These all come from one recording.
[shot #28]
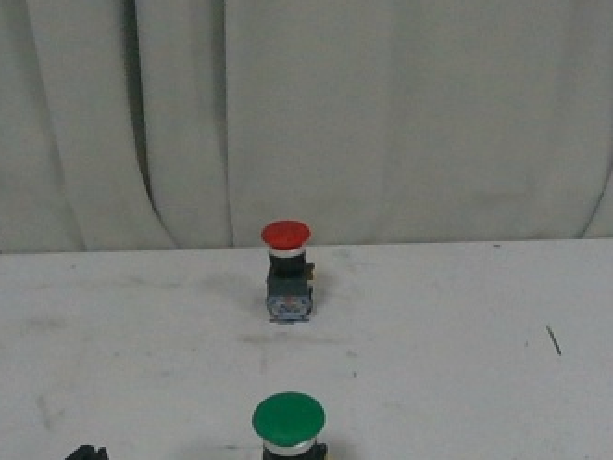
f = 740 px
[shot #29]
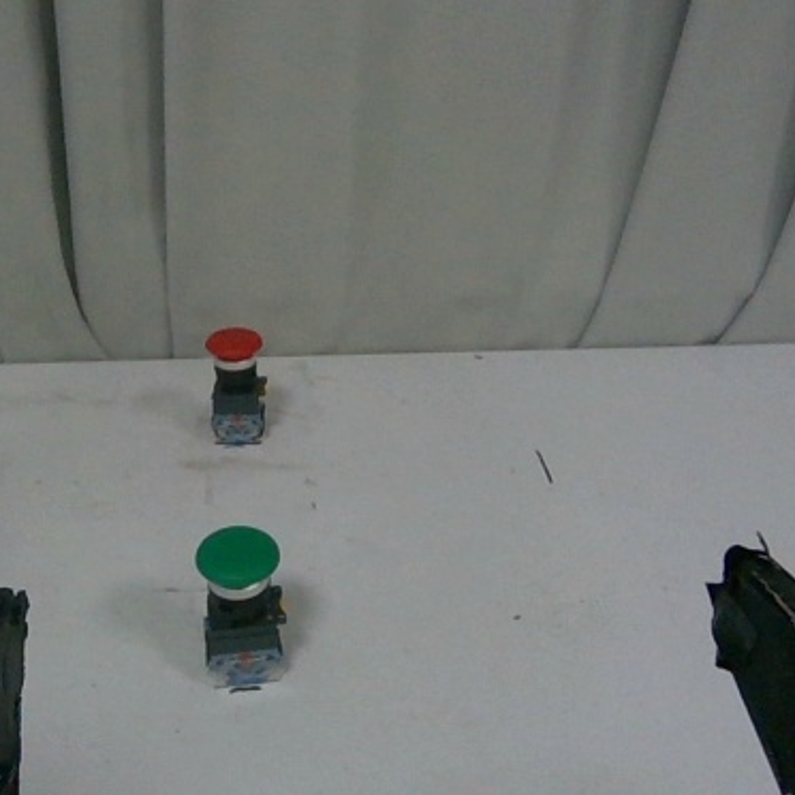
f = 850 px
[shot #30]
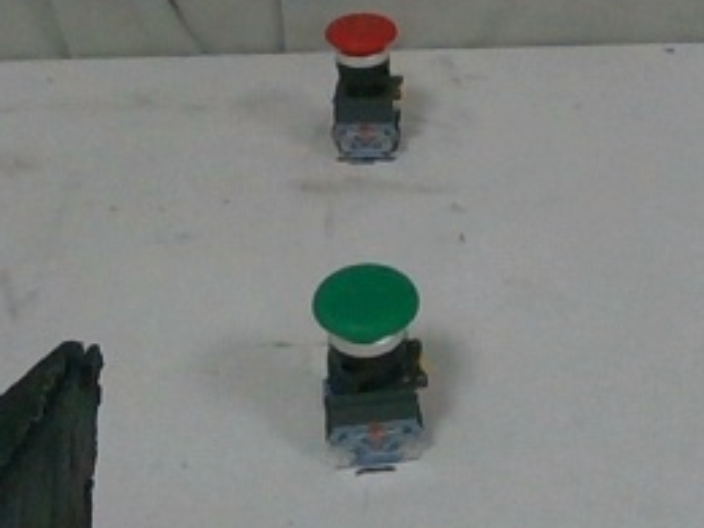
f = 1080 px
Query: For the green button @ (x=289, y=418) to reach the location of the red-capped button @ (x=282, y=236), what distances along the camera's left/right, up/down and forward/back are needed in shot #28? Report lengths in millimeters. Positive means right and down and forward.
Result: [-13, -105, 188]
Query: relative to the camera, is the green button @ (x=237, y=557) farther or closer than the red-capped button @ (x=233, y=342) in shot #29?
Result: closer
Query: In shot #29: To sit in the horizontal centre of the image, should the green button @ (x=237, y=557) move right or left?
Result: right
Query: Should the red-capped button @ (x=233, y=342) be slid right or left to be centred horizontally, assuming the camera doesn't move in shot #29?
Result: right
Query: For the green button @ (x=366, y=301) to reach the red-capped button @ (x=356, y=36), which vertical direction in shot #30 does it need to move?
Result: up
